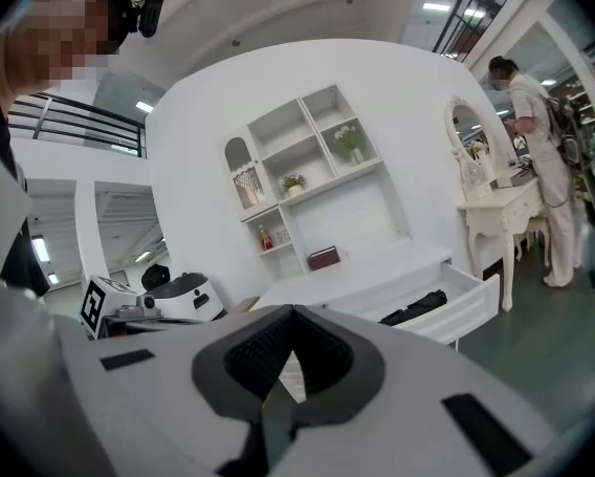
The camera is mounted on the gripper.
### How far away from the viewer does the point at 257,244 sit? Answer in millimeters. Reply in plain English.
Seen from the camera, the point at 257,244 lies at a depth of 1106 millimeters.

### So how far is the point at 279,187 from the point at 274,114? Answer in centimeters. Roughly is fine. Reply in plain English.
Going straight from the point at 279,187 to the point at 274,114 covers 55 centimeters.

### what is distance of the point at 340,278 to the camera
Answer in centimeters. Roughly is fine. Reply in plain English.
The depth of the point at 340,278 is 81 centimeters.

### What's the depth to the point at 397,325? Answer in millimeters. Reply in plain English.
Seen from the camera, the point at 397,325 lies at a depth of 368 millimeters.

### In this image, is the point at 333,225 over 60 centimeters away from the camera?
Yes.

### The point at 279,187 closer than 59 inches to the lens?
Yes.

